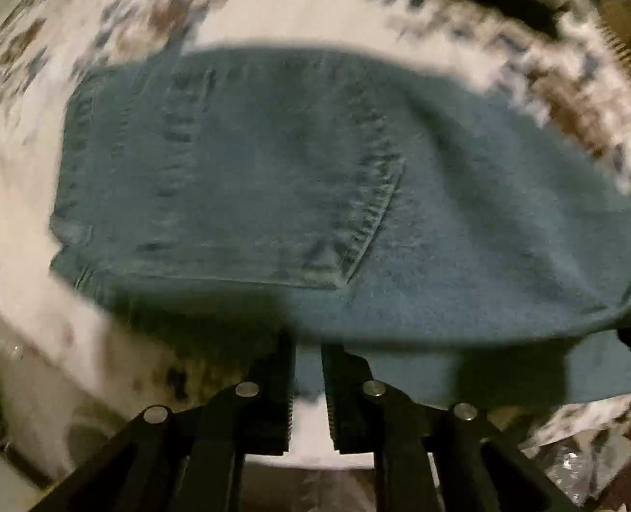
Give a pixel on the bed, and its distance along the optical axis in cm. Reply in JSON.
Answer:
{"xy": [302, 4], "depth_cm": 22.3}

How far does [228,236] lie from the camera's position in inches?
7.14

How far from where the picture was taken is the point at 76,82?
207 mm

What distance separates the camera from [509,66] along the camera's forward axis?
211mm

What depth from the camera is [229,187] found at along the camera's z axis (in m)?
0.184

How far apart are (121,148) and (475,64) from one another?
12.88 inches

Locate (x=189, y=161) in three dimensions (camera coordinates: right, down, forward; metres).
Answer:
(-0.087, -0.066, 0.185)

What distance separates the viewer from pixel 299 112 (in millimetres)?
189

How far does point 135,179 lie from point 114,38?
9.42 inches

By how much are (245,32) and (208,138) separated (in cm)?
13.4

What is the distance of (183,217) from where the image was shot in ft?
0.599

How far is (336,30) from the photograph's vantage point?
0.215 m

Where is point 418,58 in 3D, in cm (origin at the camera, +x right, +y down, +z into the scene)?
(9.4, -17.6, 20.9)

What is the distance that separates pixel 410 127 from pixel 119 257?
0.763 ft

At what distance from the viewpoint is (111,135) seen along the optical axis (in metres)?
0.190
